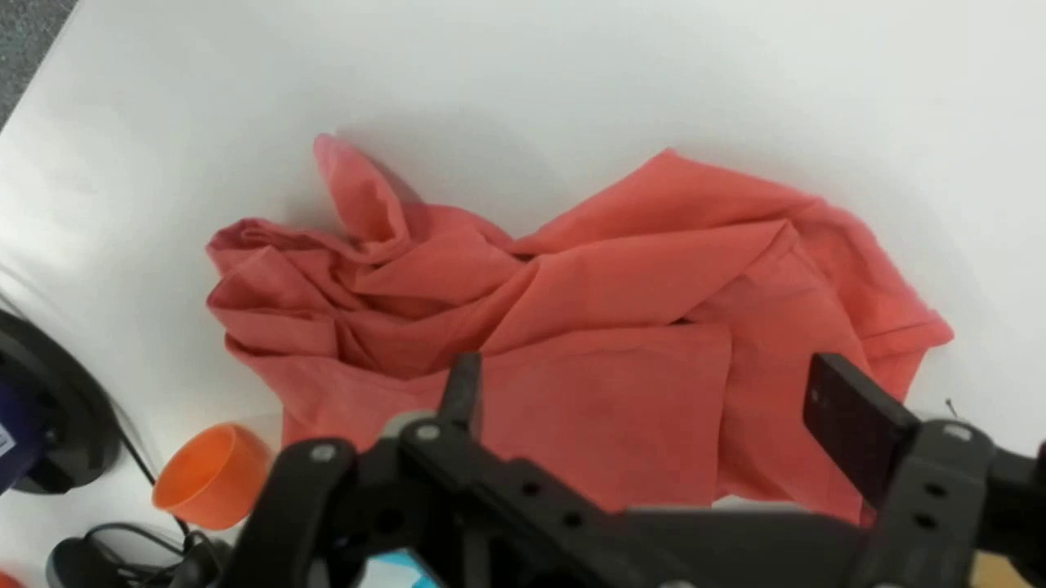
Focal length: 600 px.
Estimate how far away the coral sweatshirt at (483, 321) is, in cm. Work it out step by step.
True size ≈ 32.8 cm
Edge pixels: (207, 306), (938, 347)
Size in the image = sqrt((938 - 207)^2 + (347 - 306)^2) = 732 px
Distance = focal length * true size / size in the image = 600 * 32.8 / 732 = 26.9 cm
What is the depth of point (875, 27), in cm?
21.6
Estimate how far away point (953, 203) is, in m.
0.24
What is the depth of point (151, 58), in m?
0.27
